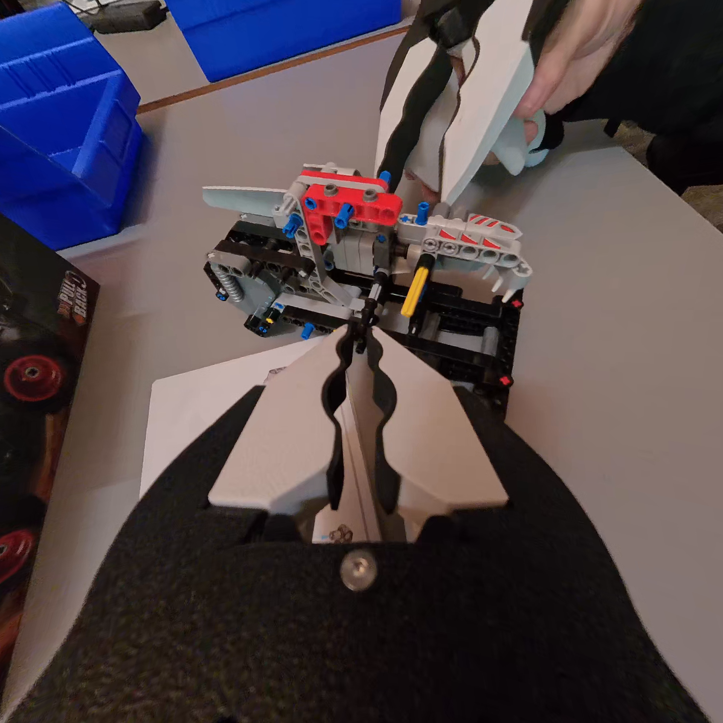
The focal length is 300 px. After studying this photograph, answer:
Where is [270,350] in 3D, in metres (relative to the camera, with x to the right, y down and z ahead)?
(-0.060, -0.008, 0.201)

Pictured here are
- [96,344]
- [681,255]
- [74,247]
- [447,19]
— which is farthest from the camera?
[74,247]

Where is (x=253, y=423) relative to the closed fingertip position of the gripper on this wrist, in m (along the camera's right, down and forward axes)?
(-0.030, 0.031, -0.070)

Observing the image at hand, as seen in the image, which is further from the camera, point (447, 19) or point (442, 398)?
point (447, 19)

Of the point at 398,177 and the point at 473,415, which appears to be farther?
the point at 398,177

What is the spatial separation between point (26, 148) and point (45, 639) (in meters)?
0.297

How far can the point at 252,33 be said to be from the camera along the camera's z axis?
37.0 cm

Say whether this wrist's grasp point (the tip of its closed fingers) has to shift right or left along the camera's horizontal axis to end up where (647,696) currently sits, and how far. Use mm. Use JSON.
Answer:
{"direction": "right", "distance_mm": 38}

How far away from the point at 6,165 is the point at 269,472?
318mm

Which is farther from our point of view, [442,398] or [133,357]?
[133,357]

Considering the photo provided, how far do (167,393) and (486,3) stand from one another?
11.05 inches

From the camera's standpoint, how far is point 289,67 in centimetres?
38.7

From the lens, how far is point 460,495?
0.065 metres

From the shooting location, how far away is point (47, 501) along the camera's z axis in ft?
0.574

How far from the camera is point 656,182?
8.45 inches

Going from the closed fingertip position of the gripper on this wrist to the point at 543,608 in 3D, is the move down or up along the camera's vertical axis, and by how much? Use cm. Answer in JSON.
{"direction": "down", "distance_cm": 5.2}

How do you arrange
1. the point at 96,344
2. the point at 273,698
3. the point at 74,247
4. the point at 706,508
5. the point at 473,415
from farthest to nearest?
1. the point at 74,247
2. the point at 96,344
3. the point at 706,508
4. the point at 473,415
5. the point at 273,698

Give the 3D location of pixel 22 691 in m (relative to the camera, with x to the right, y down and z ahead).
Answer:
(-0.154, 0.150, 0.138)

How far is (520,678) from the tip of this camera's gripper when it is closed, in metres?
0.128

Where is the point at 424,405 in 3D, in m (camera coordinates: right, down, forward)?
(0.018, 0.013, 0.089)

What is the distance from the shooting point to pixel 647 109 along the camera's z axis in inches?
8.29

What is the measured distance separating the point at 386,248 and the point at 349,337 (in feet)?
0.147

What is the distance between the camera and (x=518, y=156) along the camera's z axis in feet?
0.531

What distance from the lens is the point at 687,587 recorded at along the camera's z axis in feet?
0.395

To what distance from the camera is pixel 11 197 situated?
0.769 ft

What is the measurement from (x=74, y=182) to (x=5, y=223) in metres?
0.065
